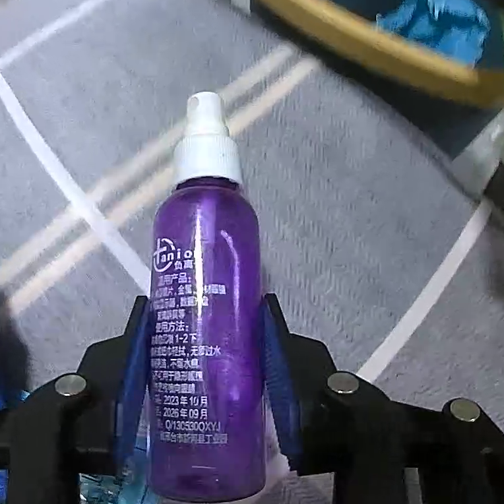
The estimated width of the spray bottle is 0.029 metres.
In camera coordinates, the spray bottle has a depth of 0.092 metres.
